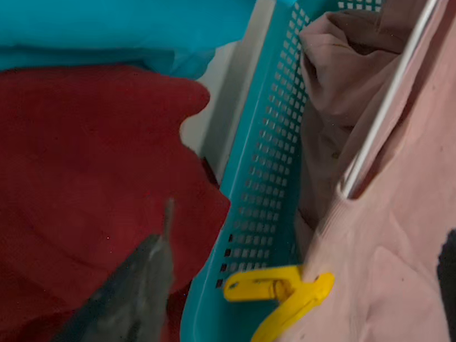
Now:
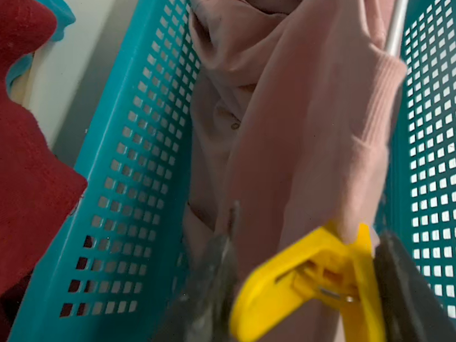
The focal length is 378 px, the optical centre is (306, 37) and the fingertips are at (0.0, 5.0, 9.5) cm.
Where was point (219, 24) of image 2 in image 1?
[325, 70]
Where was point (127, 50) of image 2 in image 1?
[253, 95]
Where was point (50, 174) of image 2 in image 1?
[210, 201]
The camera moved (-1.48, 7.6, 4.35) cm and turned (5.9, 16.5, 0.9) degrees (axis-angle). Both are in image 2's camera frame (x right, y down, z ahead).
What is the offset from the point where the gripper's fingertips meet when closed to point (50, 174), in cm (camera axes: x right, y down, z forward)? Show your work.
Same point in image 1: (210, 201)
Lens distortion: small
With the camera's turn undone = (210, 201) rotated by (-5.9, -16.5, -0.9) degrees = (75, 278)
Parallax in y = 278 - 174 = 104 px
Pixels from centre = 278 - 37 = 241 px
Depth = (focal length · move down - pixels from centre · move ahead) / parallax = (378 · 7.6 - 241 · 4.35) / 104 = (2872.8 - 1048.35) / 104 = 1824.45 / 104 = 17.5 cm
Right of the camera ≈ -11.9 cm
Down from the camera ≈ 5.9 cm
Offset = (right, down, depth) - fingertips = (-11.9, 5.9, 17.5) - (0.0, 5.0, 9.5) = (-11.9, 0.9, 8.0) cm
Between the fingers? no
